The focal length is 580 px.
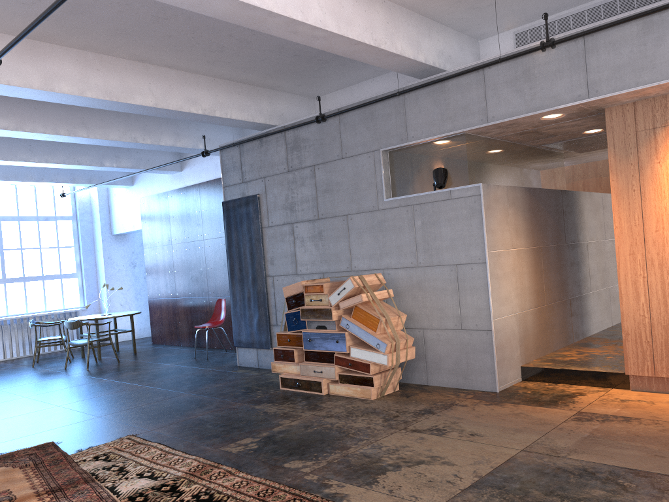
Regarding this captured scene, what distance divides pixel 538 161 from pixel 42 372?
28.2 feet

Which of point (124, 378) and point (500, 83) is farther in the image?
point (124, 378)

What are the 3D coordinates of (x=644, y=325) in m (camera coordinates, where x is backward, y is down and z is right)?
(-5.41, 0.58, 2.67)

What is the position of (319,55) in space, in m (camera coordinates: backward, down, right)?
(-7.01, -2.52, -0.49)

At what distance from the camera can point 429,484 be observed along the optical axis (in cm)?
373

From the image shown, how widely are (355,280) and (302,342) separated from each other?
1.13 m

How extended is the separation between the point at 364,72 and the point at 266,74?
1.31 m

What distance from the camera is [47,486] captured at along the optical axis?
419cm

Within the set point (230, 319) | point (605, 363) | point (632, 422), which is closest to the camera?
point (632, 422)

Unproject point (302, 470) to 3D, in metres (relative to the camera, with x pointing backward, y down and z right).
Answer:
(-4.17, 1.49, -0.40)

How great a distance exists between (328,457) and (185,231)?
797cm

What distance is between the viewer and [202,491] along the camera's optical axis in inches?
153

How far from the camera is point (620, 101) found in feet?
17.4

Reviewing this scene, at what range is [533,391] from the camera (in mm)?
5844

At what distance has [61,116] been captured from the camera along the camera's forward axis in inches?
307

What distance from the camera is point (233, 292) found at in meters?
8.70

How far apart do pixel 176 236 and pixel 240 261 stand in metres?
3.64

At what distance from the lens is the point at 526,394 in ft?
18.8

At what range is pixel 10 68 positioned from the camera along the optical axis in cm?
569

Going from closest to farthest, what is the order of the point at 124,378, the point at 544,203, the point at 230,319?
the point at 544,203 → the point at 124,378 → the point at 230,319

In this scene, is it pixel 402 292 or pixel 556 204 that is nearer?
pixel 402 292

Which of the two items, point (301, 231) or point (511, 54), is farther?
point (301, 231)

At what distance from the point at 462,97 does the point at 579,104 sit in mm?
1206
